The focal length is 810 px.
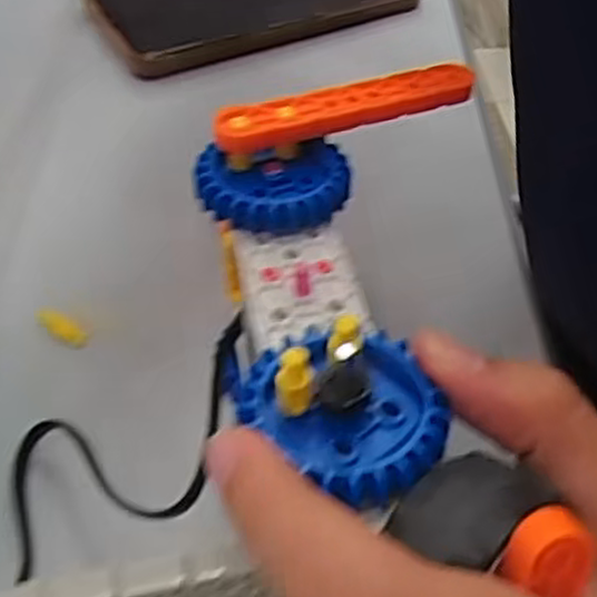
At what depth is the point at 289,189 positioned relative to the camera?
0.678 ft

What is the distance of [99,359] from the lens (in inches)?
10.37

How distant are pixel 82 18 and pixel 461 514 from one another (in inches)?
12.75

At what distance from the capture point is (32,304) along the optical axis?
0.274 m

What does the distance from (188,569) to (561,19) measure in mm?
158

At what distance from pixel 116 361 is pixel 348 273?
4.02 inches

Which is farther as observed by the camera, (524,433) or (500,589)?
(524,433)

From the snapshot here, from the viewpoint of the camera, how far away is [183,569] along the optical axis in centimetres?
15.4

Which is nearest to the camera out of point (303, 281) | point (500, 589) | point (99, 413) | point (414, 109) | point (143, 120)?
point (500, 589)

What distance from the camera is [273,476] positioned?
0.452ft

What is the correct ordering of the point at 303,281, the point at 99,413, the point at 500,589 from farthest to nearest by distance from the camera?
the point at 99,413 > the point at 303,281 > the point at 500,589

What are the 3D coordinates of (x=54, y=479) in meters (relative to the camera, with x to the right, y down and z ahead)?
(-0.067, 0.050, 0.236)

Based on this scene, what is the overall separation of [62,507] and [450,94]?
154 mm

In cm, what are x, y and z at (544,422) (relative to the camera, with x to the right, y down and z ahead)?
(4.6, 2.3, 15.4)

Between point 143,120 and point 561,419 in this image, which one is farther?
point 143,120

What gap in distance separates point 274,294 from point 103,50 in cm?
22.7

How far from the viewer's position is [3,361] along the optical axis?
0.264 m

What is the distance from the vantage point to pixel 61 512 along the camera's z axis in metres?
0.231

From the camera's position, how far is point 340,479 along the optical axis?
5.68 inches

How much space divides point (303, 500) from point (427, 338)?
4.4 centimetres

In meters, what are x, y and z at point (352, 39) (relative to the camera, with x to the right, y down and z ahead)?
(0.027, -0.129, 0.396)

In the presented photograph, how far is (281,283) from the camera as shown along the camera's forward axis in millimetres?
191

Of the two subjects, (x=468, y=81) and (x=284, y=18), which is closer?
(x=468, y=81)
